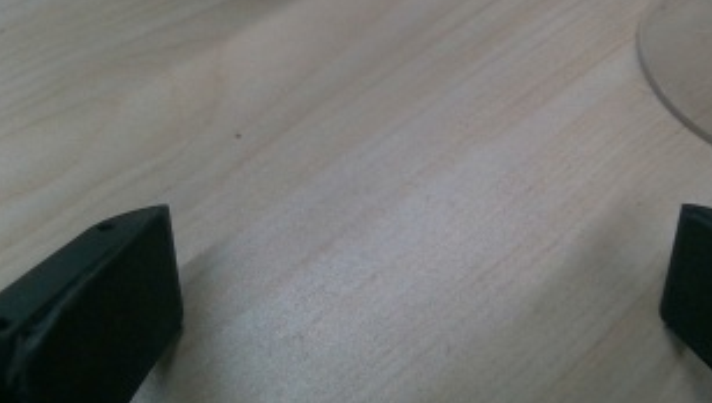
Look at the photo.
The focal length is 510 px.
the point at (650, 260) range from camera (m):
0.099
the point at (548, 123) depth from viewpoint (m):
0.114
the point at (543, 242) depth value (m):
0.102
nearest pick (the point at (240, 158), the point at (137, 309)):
point at (137, 309)
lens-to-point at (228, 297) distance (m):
0.099
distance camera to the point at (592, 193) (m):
0.106
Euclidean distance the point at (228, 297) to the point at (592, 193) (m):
0.078
